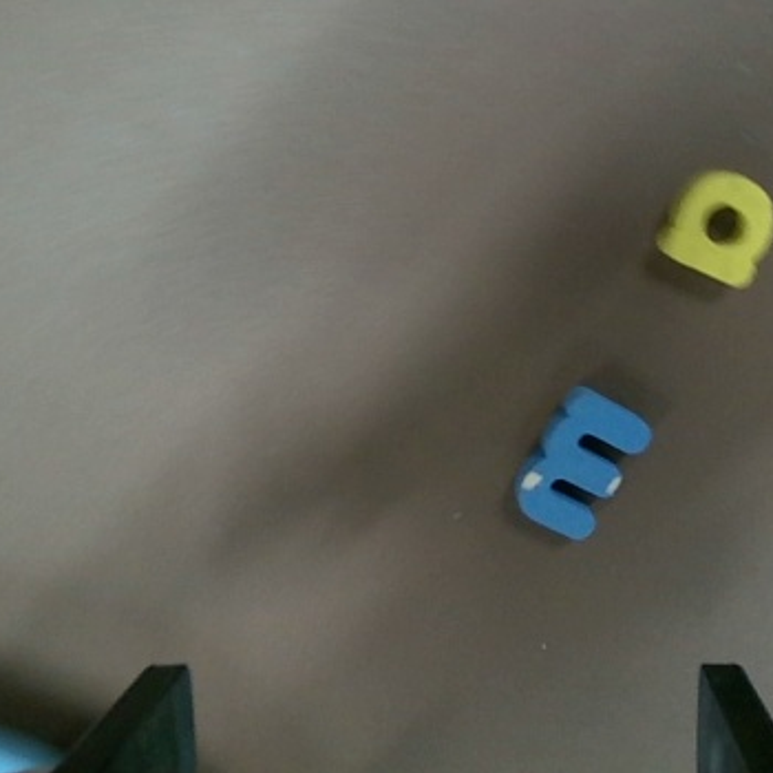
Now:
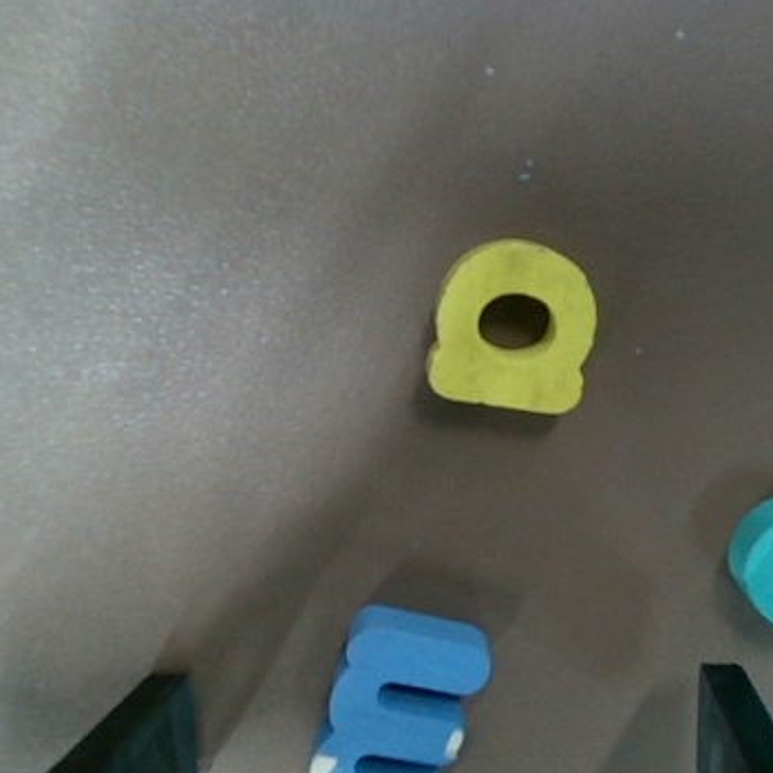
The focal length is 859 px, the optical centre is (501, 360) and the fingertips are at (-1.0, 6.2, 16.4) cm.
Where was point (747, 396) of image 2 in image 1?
out of view
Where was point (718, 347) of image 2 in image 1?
out of view
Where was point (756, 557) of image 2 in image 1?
out of view
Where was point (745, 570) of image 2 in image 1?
out of view
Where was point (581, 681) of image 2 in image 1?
[697, 467]
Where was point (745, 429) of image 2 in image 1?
out of view
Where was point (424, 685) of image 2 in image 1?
[608, 441]
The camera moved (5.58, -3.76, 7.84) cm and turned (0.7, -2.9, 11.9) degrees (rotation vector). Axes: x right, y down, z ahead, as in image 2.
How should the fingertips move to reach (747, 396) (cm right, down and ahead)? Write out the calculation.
Match in image 1: out of view, so can't triangulate
Depth ≈ 14.7 cm
Right of the camera = (x - centre x) * depth / focal length = (747 - 501) * 14.7 / 859 = 4.2 cm
Down from the camera = (y - centre y) * depth / focal length = (396 - 360) * 14.7 / 859 = 0.6 cm
Offset = (right, down, depth) - fingertips = (4.2, 0.6, 14.7) - (-1.0, 6.2, 16.4) = (5.2, -5.6, -1.7) cm
Between the fingers? no
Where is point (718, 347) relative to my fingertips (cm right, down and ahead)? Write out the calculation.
Match in image 1: out of view, so can't triangulate
Depth ≈ 14.5 cm
Right of the camera = (x - centre x) * depth / focal length = (718 - 501) * 14.5 / 859 = 3.7 cm
Down from the camera = (y - centre y) * depth / focal length = (347 - 360) * 14.5 / 859 = -0.2 cm
Offset = (right, down, depth) - fingertips = (3.7, -0.2, 14.5) - (-1.0, 6.2, 16.4) = (4.7, -6.4, -1.9) cm
Between the fingers? no
